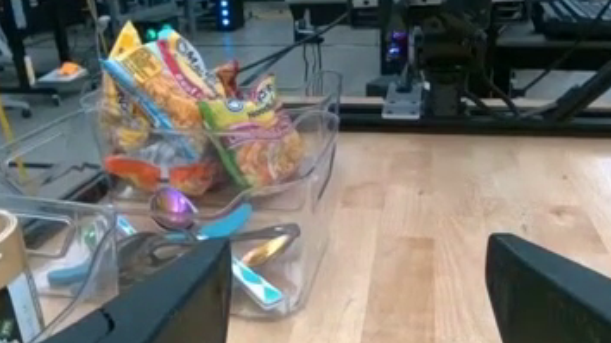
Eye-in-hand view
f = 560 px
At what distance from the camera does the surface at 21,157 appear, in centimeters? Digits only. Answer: 46.9
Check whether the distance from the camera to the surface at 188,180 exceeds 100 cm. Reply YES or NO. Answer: NO
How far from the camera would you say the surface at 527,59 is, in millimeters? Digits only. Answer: 1018
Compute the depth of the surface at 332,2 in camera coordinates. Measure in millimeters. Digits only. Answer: 1128
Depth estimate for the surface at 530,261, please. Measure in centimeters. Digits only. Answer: 9.0
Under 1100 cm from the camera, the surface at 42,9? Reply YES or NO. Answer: YES
